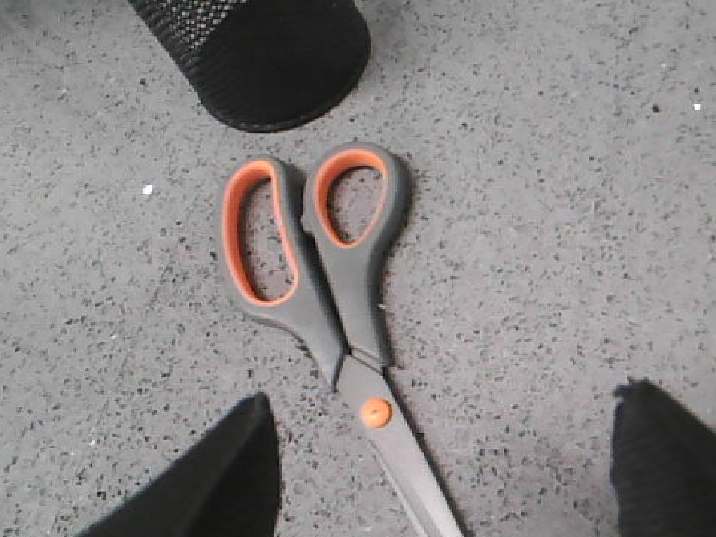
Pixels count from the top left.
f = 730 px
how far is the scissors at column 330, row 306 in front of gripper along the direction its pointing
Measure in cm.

14.5 centimeters

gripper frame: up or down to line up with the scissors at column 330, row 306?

down

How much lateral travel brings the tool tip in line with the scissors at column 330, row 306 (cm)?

left: 4.2 centimeters

